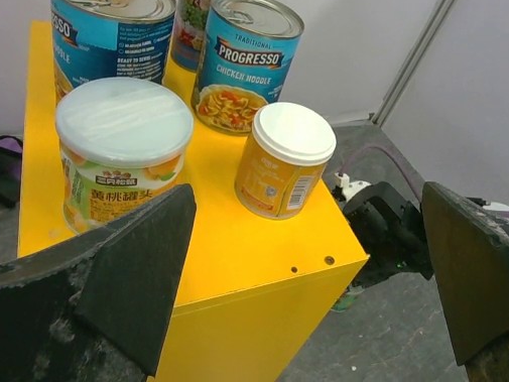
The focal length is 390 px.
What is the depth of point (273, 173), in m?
0.29
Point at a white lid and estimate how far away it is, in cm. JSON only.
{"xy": [119, 122], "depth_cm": 22.4}
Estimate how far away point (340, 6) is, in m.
0.84
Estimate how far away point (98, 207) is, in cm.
23.2
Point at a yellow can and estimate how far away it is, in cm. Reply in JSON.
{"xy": [289, 147], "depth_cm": 28.1}
